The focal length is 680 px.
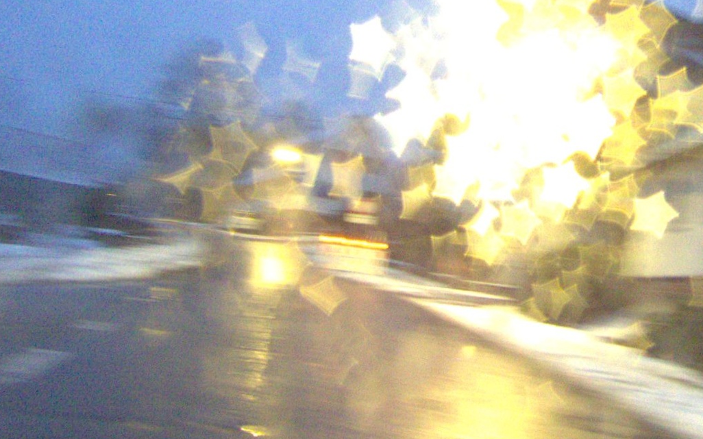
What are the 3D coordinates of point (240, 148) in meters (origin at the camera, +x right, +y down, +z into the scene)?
(-11.94, -7.48, 80.39)

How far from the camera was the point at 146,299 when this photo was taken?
41.2 feet

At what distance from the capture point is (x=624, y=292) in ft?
48.6

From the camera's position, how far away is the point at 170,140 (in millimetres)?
27190

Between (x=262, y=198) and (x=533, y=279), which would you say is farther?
(x=262, y=198)

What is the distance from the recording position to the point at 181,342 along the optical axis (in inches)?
349

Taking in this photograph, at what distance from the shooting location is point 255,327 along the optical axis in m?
10.6

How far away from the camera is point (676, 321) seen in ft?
35.1

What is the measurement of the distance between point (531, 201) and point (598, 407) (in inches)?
417

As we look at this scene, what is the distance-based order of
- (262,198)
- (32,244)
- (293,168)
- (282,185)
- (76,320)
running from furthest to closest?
(262,198)
(282,185)
(293,168)
(32,244)
(76,320)

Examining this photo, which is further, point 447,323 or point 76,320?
point 447,323

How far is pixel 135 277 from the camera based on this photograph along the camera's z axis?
1583 centimetres

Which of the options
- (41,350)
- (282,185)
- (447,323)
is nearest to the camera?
(41,350)

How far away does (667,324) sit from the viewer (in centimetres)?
1076

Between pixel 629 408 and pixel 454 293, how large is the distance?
1563cm

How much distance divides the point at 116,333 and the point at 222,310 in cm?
331

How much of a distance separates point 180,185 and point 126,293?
47.6 feet

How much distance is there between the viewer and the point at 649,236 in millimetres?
15287

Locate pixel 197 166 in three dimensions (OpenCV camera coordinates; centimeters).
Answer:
(-562, -185, 2722)

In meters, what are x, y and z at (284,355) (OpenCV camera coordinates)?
(-0.80, 1.63, 8.57)

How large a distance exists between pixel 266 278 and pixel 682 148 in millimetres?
12120

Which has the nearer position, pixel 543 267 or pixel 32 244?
pixel 543 267

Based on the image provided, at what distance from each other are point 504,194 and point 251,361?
19031mm
